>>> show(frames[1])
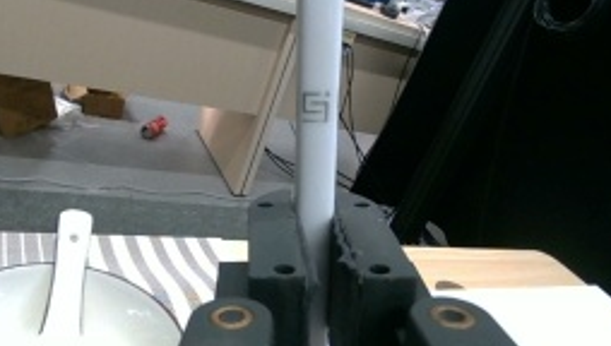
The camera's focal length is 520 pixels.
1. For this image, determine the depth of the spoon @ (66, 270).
Roughly 0.25 m.
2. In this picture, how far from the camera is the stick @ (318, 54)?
Roughly 0.09 m.
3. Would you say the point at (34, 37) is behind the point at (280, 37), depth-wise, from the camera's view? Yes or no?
No.
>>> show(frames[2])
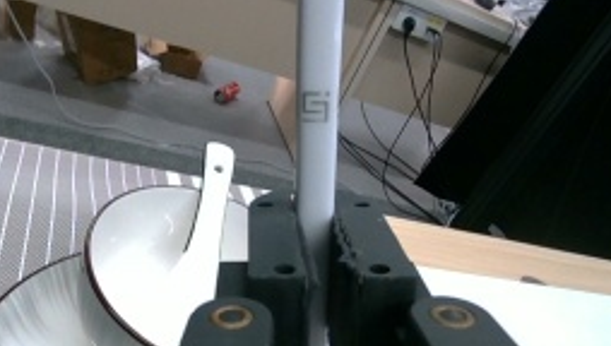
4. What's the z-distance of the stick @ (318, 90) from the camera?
Roughly 0.09 m.
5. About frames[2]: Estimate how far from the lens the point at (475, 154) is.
Roughly 1.72 m.
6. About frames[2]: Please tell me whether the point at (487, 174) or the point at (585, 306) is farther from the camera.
The point at (487, 174).
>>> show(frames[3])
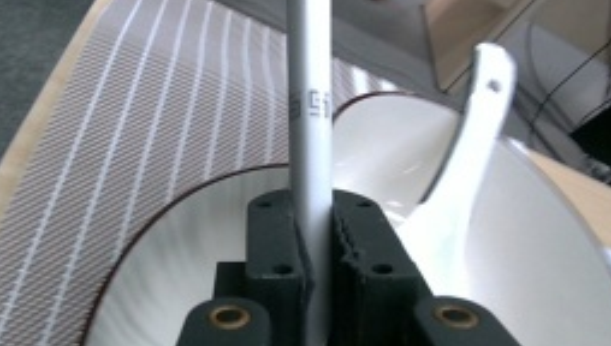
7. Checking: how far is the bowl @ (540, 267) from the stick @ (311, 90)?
Roughly 0.13 m.
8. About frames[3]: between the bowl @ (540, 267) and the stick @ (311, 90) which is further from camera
The bowl.
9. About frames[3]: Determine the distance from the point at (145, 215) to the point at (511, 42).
Roughly 2.39 m.
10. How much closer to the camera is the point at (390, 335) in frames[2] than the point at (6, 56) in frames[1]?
1.31 m.
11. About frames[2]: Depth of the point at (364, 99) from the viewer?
Roughly 1.86 m.
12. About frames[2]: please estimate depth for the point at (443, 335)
Roughly 0.07 m.
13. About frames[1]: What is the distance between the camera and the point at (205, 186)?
Roughly 1.95 m.
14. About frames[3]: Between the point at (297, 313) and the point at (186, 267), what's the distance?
Roughly 0.09 m.
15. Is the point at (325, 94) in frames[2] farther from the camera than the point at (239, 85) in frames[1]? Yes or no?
No.
